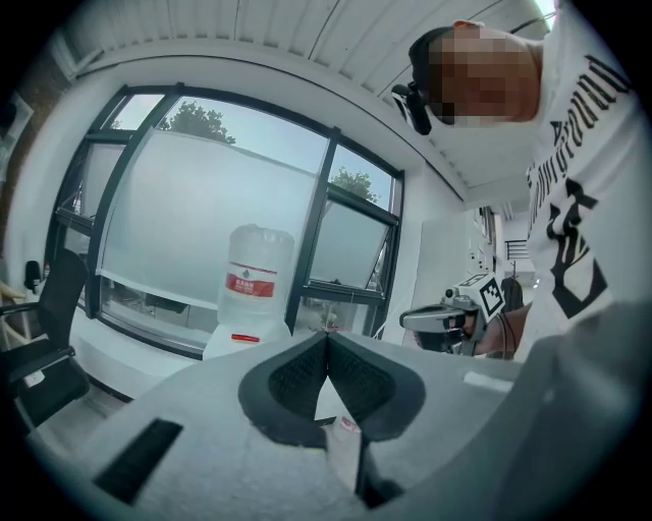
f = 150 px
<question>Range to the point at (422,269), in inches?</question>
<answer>48 inches</answer>
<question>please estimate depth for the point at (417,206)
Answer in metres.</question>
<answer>1.42 metres</answer>
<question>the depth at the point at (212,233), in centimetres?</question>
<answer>95 centimetres</answer>
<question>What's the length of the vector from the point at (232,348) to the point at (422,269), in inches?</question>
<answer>56 inches</answer>
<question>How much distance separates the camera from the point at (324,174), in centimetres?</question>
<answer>121 centimetres</answer>
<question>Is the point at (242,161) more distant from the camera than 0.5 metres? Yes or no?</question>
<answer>Yes</answer>
